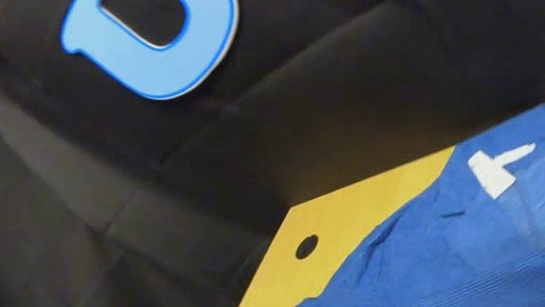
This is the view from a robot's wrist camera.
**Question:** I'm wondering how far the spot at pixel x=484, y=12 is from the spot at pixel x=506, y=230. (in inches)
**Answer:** 10.3 in or so.

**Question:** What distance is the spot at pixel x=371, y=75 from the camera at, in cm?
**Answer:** I'd estimate 40.4 cm.

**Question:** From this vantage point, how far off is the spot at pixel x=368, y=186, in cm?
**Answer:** Depth: 53.5 cm.

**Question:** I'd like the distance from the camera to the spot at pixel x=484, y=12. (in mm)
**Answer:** 278 mm, roughly.

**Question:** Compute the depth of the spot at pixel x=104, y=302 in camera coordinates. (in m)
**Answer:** 0.752 m from the camera.

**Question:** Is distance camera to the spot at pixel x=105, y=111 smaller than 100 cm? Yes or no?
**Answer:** Yes

